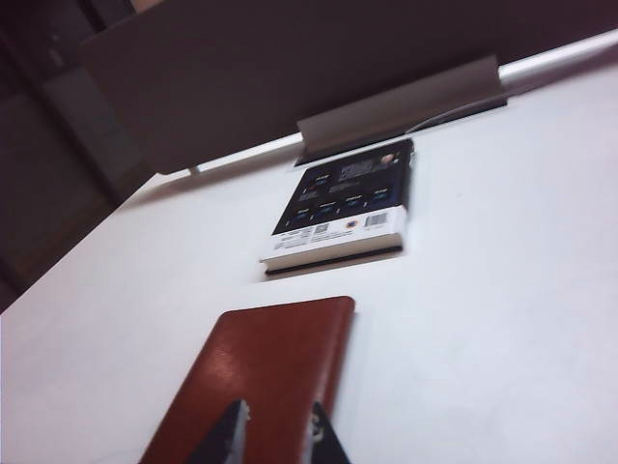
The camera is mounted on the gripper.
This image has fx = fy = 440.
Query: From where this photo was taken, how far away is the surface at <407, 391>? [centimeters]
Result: Somewhere near 32.5 cm.
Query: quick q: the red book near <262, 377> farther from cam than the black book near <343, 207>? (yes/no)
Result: No
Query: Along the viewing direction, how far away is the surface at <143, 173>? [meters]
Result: Close to 3.908 m.
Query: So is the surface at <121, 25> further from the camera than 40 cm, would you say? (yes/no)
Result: Yes
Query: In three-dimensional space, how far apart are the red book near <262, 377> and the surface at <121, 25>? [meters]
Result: Somewhere around 0.779 m.
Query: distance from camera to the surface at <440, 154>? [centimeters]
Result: It's about 62.1 cm away.
